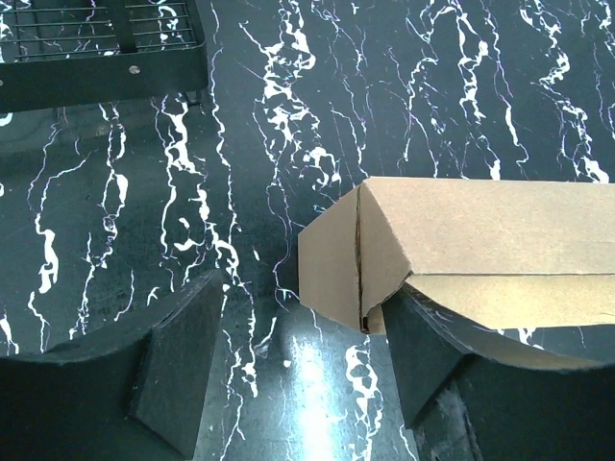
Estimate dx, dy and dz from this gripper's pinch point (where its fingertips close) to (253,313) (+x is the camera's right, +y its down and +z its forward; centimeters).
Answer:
(-4.5, 4.8, 16.7)

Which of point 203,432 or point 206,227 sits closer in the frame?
point 203,432

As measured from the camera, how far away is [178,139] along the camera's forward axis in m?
0.349

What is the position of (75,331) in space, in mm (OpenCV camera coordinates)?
(-183, 77, 291)

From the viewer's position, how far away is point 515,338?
34.6cm

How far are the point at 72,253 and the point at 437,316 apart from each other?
1.017 feet

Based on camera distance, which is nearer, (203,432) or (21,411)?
(21,411)

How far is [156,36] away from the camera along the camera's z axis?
37.5cm

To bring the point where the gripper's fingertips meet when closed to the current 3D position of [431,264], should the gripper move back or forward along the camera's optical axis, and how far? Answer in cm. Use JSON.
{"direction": "back", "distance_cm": 3.9}

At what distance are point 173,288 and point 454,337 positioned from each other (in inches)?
10.69

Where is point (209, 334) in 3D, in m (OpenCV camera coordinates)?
(-0.034, 0.035, 0.129)

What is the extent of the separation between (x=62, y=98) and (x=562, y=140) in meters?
0.502

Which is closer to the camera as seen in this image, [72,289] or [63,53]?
[72,289]

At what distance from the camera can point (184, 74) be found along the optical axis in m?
0.319

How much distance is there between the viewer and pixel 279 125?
36.9 cm

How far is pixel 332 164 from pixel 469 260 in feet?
0.865

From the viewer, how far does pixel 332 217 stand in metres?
0.200

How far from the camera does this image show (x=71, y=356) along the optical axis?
6.2cm

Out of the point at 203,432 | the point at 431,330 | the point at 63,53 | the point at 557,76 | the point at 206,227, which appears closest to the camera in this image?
the point at 431,330

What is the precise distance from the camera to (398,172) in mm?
375

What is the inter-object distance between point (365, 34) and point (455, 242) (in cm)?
37.4

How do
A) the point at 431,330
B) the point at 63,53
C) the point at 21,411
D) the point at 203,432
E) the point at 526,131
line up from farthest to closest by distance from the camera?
the point at 526,131 → the point at 63,53 → the point at 203,432 → the point at 431,330 → the point at 21,411

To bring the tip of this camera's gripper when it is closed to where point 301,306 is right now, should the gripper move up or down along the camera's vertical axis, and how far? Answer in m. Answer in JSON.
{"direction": "down", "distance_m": 0.043}

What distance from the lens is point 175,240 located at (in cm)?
32.3

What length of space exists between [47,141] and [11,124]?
0.035 meters

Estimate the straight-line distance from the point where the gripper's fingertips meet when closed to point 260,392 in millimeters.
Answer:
189

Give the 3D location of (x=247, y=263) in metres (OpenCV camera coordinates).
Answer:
(-0.053, 0.026, 0.327)
